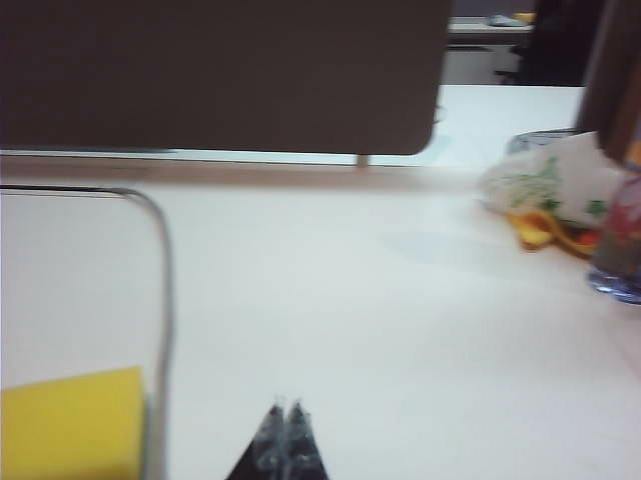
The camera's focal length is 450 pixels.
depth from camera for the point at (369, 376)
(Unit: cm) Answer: 31.7
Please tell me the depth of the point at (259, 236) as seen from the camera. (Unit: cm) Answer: 50.2
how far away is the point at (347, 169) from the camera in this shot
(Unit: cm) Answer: 68.9
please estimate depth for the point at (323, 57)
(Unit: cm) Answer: 59.4
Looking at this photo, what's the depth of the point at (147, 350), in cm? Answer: 34.3
